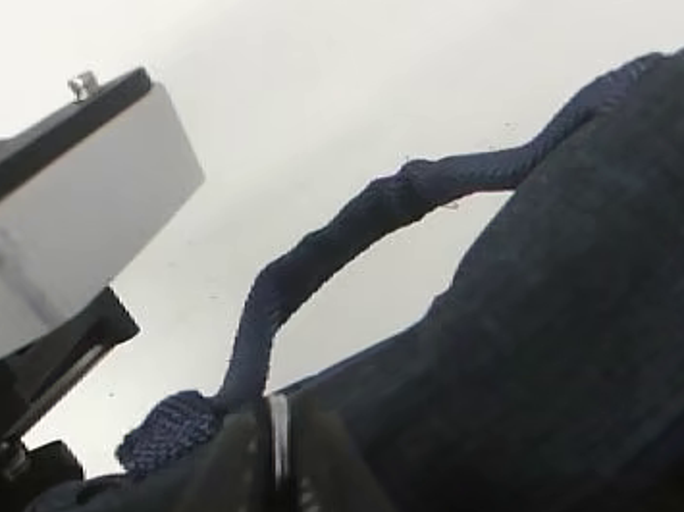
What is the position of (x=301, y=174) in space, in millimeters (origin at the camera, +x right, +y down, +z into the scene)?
(-20, -41, 473)

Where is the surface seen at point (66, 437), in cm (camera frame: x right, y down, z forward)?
(-12.4, 8.2, 41.9)

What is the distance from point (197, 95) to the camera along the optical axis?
53.1 centimetres

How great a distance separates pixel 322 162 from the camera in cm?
47.3

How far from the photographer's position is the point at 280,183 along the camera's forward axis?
0.474 metres

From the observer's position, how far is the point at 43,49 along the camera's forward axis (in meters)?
0.602

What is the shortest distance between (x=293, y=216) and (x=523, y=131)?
11.5 cm

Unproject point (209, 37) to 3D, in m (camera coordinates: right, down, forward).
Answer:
(-0.079, -0.129, 0.559)

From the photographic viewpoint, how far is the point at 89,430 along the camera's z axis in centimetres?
41.8

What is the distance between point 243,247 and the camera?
454 millimetres

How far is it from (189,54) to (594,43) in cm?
22.9

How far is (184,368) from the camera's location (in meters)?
0.423

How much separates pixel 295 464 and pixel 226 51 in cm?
47.1

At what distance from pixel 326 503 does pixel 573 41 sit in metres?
0.418

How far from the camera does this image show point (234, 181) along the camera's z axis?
19.01 inches

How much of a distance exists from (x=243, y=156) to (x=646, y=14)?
20.9 cm

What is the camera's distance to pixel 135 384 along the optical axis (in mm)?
425

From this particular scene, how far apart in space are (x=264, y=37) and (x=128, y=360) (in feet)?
0.700
